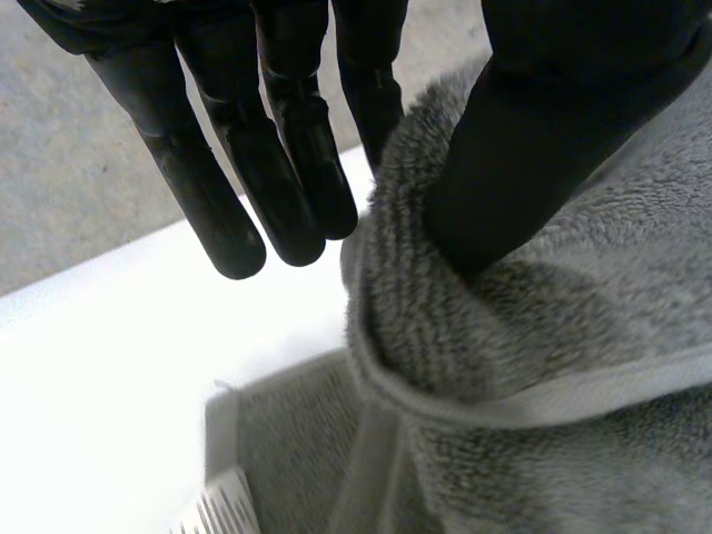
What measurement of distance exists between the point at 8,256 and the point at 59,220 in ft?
0.245

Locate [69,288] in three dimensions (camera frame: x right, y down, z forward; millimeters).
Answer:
(-337, 21, 508)

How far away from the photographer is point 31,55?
0.501 meters

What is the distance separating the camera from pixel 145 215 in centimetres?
60.4

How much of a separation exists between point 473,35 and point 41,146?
672 millimetres

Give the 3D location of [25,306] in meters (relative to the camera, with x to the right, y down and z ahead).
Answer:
(-0.381, 0.041, 0.496)

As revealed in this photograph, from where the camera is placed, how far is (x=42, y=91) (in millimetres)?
515

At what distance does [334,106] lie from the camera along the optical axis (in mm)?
674

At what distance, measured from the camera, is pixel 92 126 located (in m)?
0.547

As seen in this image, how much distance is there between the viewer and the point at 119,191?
22.94 inches

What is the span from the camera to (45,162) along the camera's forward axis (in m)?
0.537

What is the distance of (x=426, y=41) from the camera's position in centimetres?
70.9

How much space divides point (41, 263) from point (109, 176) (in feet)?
0.473

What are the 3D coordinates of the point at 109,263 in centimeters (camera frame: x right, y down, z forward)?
(-31.2, -1.0, 54.6)

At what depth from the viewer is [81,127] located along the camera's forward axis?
1.778 feet
